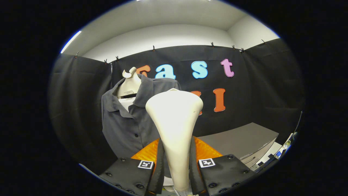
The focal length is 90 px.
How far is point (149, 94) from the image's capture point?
0.335m

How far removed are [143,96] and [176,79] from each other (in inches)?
30.33

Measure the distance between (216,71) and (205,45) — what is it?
1.639 ft

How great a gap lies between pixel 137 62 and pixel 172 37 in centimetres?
70.1

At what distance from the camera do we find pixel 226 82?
40.64 inches

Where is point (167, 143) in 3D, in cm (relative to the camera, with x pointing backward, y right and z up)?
(-11.4, -1.2, -6.8)

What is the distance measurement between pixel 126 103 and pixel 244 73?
1.506m

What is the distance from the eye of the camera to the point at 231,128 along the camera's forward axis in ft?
3.606

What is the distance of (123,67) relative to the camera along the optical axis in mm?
1017

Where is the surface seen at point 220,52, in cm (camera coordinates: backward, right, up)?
(-98.2, 64.9, 82.4)

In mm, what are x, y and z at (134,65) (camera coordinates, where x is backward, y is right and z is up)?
(-1012, -562, 556)

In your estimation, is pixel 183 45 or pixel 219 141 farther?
pixel 183 45

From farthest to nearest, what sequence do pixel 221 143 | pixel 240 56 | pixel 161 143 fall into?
pixel 240 56, pixel 221 143, pixel 161 143

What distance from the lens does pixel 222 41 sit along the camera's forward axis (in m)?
1.025

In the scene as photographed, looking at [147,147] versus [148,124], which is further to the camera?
[148,124]

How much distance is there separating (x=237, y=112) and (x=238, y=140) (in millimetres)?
847

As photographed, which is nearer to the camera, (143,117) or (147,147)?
(147,147)

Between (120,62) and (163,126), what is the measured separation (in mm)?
1387

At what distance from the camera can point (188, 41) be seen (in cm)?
103.9

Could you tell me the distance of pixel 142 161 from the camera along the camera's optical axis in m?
0.061

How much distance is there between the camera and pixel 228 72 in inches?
39.86

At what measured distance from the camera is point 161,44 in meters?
1.041

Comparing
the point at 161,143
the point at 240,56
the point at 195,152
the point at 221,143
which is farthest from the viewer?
the point at 240,56
